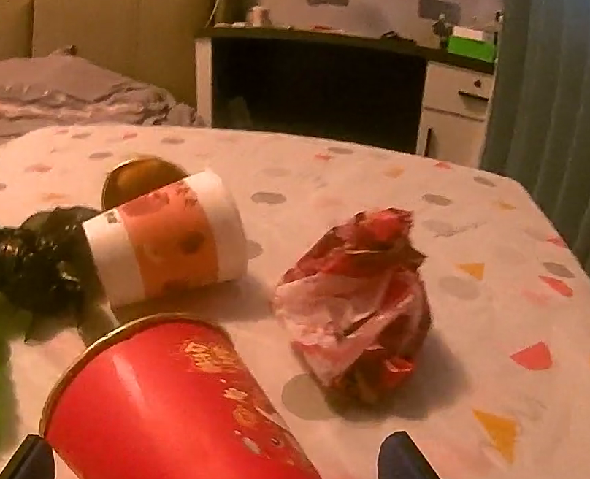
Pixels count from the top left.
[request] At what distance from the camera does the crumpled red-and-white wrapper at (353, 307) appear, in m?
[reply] Its depth is about 0.200m.
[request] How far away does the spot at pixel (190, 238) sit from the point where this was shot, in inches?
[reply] Depth: 8.9in.
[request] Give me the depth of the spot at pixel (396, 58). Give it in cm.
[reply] Its depth is about 129.9cm.
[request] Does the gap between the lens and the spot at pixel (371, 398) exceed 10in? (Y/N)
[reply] N
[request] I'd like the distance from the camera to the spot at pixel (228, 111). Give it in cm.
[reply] It's roughly 155.5cm from the lens.
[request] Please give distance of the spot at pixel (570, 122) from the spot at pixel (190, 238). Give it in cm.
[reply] About 74.6cm.
